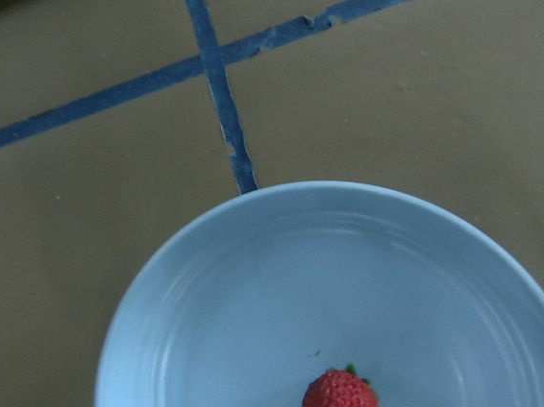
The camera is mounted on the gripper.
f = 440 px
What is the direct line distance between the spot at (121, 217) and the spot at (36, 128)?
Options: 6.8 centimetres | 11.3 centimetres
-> 6.8 centimetres
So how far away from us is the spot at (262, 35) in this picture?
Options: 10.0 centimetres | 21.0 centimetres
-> 21.0 centimetres
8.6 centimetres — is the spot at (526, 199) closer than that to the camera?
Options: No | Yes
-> No
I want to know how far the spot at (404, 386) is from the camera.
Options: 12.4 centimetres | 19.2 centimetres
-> 19.2 centimetres
